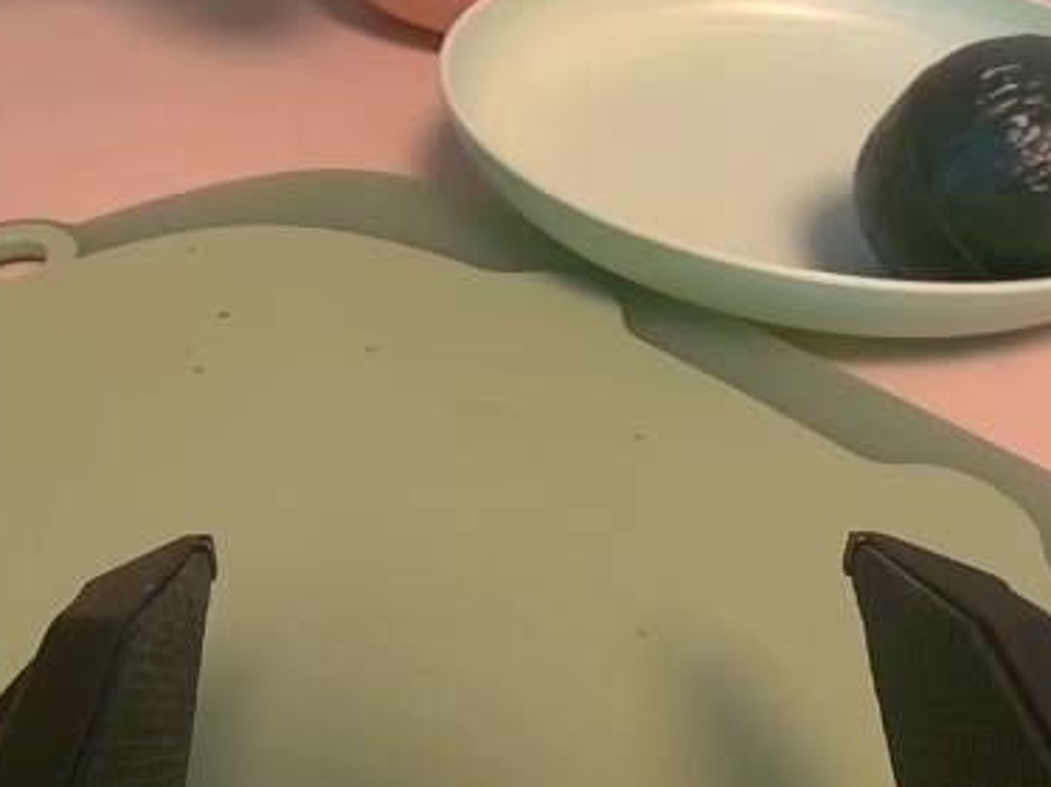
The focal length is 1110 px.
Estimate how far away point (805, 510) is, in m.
0.192
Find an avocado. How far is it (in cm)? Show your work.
Pixel: (1013, 164)
Endpoints: (1008, 37), (1008, 279)
Span in the image = 279 − 37 = 242 px
Physical span ≈ 4.6 cm
Distance from the camera = focal length × physical span ÷ span in the image = 1110 × 4.6 ÷ 242 = 21.1 cm
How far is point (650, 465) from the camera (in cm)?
20.1
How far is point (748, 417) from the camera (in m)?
0.211
